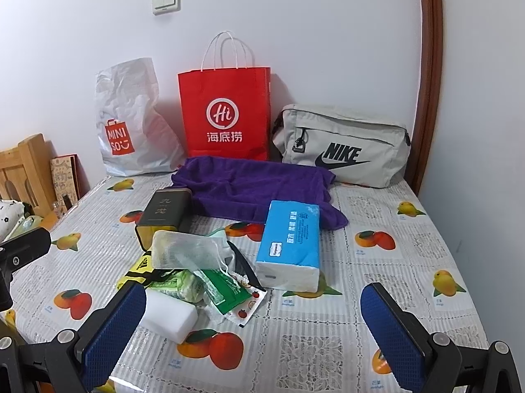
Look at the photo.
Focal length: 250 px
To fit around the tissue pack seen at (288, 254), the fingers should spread 3.3 in.
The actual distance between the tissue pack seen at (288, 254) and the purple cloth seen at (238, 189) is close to 11.1 in.
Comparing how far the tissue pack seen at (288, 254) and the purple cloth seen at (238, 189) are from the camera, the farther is the purple cloth.
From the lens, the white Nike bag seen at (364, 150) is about 23.0 in away.
